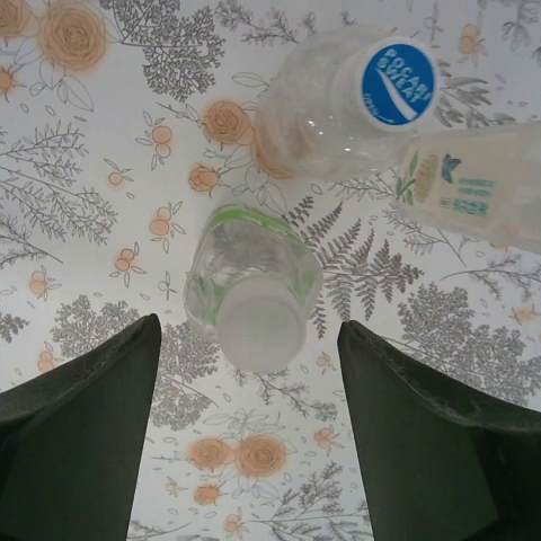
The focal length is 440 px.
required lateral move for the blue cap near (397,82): right
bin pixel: no bin in this image
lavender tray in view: no
